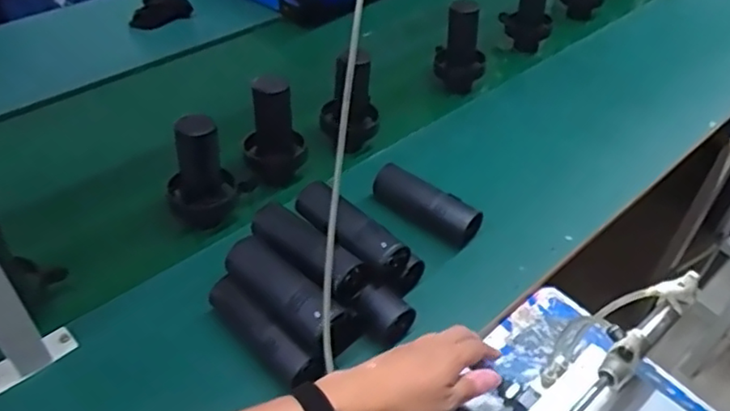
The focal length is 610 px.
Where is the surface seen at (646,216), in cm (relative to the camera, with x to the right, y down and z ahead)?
(63.9, 2.5, 138.2)

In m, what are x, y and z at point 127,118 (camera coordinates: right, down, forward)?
(-0.447, -0.164, 1.148)

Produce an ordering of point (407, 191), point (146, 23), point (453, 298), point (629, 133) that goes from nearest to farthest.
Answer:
point (453, 298)
point (407, 191)
point (629, 133)
point (146, 23)

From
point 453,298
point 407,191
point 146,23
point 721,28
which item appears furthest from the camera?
point 721,28

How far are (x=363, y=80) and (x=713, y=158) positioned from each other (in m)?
0.829

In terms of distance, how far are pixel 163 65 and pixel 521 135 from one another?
69.8cm

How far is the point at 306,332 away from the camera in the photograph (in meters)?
0.667

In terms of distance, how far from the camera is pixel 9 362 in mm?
692

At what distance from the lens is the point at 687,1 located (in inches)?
64.17

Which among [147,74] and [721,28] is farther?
[721,28]

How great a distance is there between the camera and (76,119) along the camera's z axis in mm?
1118

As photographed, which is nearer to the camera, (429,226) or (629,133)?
(429,226)

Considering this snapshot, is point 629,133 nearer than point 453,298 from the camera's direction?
No

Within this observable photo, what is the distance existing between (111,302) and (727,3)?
1.684 m

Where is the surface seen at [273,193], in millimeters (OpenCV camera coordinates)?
(-143, -18, 946)

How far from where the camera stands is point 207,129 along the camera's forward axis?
79.5cm

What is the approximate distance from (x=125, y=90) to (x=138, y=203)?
0.333m

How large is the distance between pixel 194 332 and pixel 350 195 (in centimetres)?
31.8

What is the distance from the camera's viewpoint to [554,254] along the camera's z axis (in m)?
0.870

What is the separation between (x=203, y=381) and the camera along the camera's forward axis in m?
0.733

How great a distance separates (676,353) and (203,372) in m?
1.409

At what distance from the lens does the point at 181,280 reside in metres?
0.797

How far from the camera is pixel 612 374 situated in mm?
501
